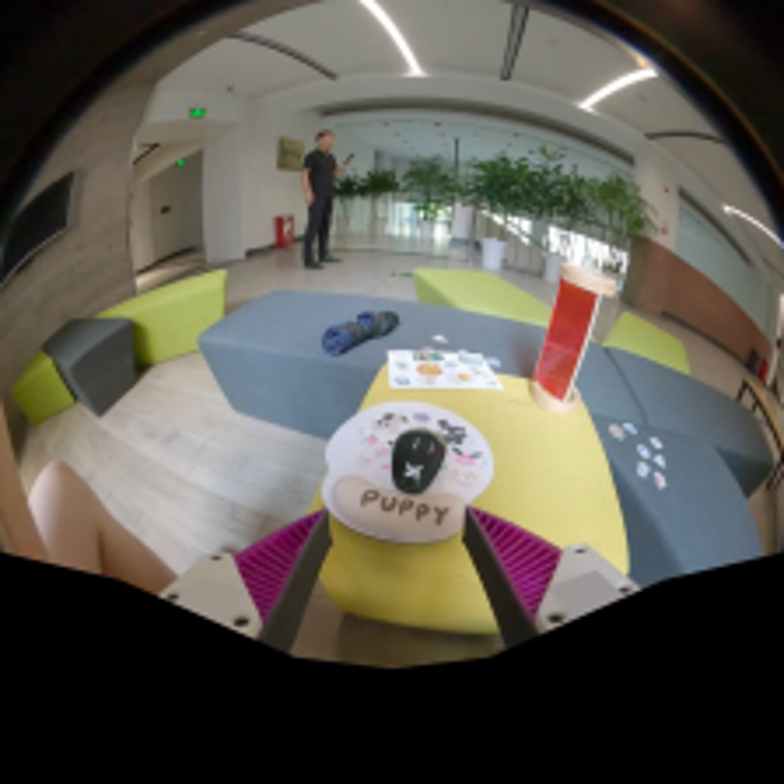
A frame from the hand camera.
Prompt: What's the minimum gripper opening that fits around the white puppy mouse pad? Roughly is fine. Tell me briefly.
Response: About 8 in, judging by the image.

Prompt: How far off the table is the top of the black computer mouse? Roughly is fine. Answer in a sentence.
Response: Its top is 2 in up.

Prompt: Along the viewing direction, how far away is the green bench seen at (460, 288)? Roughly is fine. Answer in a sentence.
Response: It's roughly 50 in from the lens.

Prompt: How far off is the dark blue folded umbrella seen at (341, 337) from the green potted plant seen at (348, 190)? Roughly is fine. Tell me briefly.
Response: Estimated: 241 in.

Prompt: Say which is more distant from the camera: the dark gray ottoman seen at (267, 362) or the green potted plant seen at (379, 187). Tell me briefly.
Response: Probably the green potted plant.

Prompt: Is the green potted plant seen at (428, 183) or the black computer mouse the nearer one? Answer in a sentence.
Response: The black computer mouse is nearer the lens.

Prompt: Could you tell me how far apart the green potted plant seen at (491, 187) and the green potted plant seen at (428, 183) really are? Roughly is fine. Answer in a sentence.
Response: My estimate is 102 in.

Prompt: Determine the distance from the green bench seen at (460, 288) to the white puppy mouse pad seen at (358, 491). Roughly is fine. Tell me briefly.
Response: roughly 45 in

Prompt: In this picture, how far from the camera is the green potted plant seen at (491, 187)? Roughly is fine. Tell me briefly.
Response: Roughly 119 in from the viewpoint.

